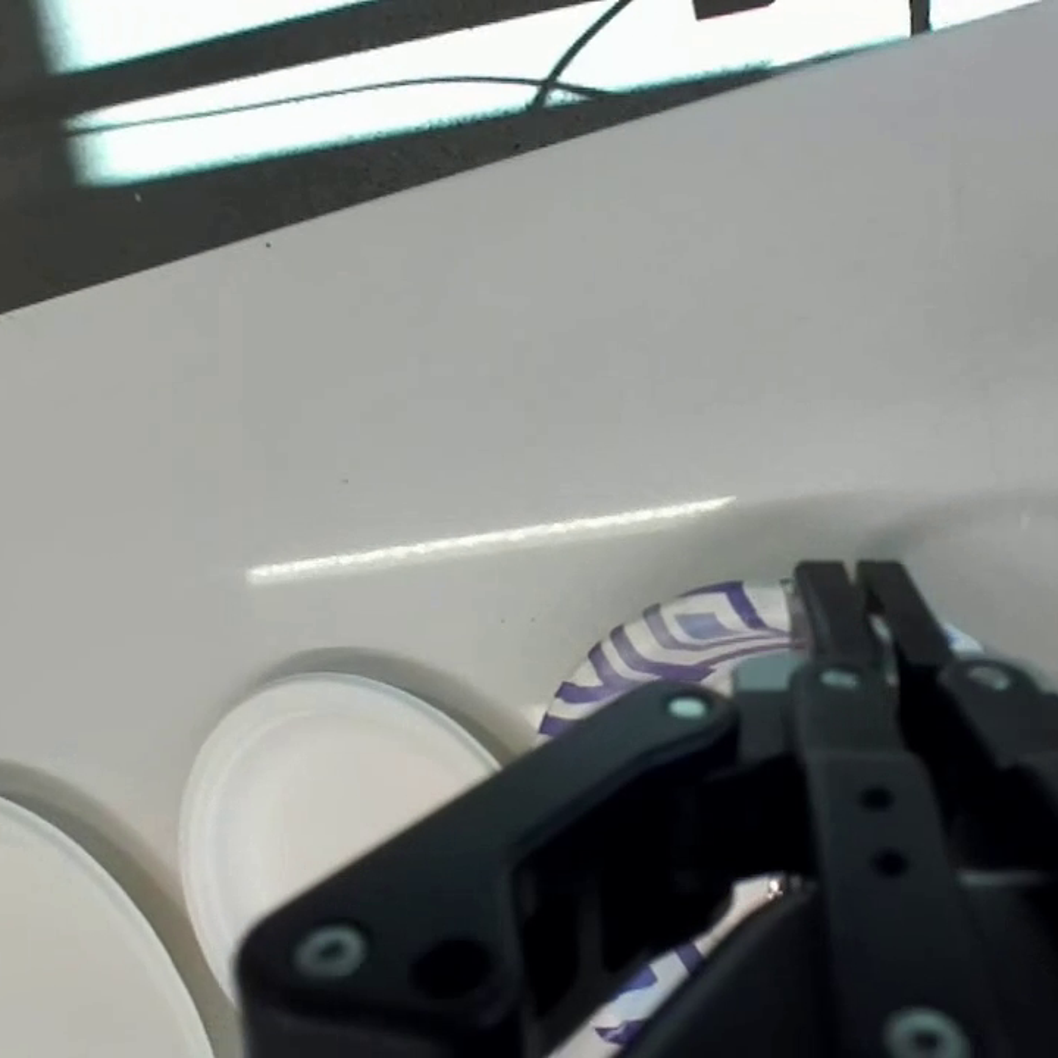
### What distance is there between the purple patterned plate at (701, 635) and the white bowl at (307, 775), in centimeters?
17.5

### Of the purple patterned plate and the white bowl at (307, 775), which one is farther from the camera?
white bowl

